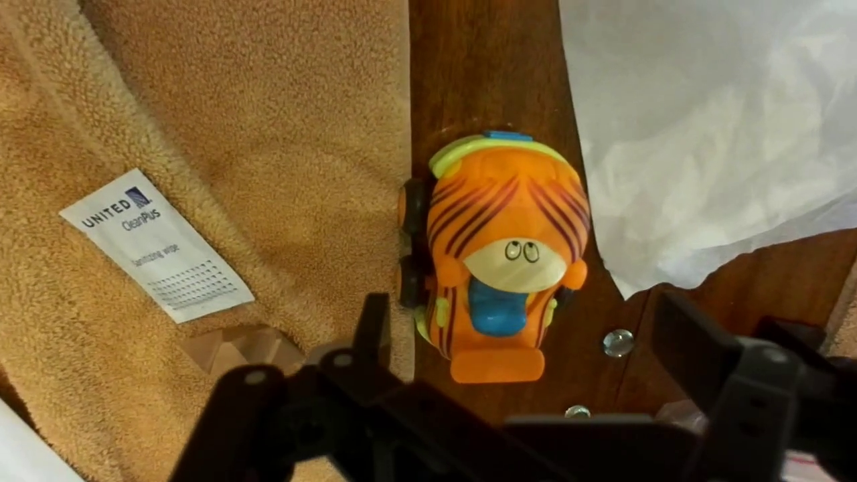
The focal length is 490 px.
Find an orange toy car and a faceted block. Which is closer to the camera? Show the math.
Orange toy car: at (507, 267), depth ≈ 21.0 cm
Faceted block: at (244, 348), depth ≈ 26.0 cm
Comparison: 21.0 < 26.0
Closer: orange toy car
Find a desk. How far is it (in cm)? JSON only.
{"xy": [488, 67], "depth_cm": 24.1}
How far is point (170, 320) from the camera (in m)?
0.272
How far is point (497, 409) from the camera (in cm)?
33.6
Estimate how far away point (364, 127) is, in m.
0.242
